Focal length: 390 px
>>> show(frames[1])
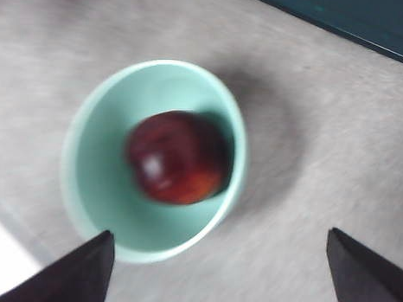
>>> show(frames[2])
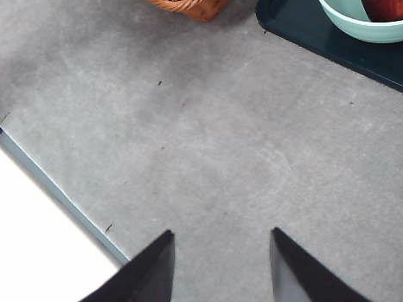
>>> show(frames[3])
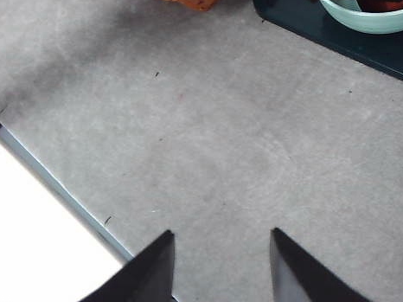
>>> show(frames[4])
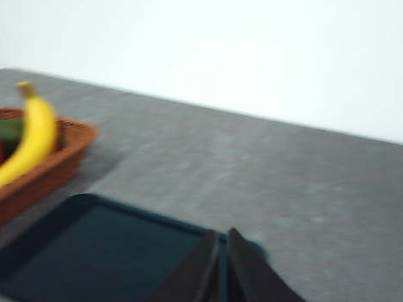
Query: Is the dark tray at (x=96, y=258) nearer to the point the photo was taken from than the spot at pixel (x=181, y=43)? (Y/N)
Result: Y
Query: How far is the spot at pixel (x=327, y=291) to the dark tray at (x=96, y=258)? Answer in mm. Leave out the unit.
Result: 243
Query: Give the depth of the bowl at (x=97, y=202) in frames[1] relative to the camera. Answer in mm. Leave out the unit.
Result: 268
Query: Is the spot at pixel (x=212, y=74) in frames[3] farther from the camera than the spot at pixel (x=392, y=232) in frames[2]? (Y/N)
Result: Y
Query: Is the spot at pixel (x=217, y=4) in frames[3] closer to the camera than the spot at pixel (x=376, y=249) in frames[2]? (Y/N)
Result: N
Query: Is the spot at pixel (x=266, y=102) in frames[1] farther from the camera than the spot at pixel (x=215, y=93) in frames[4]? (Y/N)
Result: N
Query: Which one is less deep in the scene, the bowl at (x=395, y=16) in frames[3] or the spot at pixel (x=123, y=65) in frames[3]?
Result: bowl at (x=395, y=16) in frames[3]
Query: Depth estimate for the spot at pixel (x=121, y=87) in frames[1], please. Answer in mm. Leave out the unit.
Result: 257
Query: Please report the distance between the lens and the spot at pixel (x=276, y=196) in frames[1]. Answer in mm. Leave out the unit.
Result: 255
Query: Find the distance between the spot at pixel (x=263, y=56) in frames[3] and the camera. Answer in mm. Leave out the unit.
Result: 372
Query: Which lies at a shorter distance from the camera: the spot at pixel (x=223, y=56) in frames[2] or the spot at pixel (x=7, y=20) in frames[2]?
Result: spot at pixel (x=223, y=56) in frames[2]
